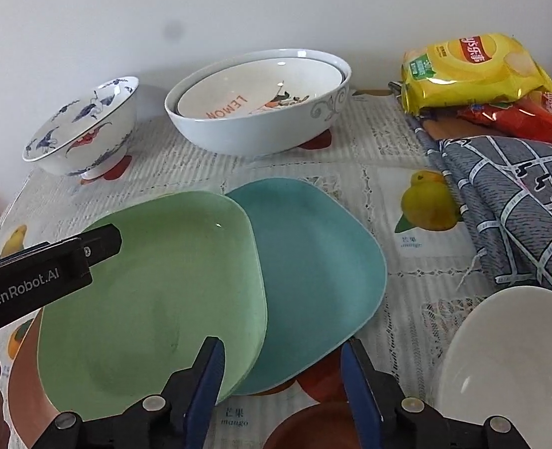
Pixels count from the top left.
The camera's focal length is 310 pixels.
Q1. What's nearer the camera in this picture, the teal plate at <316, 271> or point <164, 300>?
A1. point <164, 300>

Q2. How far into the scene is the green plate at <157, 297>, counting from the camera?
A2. 7.0 inches

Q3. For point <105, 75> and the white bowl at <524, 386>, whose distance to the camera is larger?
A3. point <105, 75>

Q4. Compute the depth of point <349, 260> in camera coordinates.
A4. 7.9 inches

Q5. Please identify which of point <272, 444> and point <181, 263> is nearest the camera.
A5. point <272, 444>

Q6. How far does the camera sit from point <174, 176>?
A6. 12.3 inches

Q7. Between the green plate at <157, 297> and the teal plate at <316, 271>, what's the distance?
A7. 4.2 inches

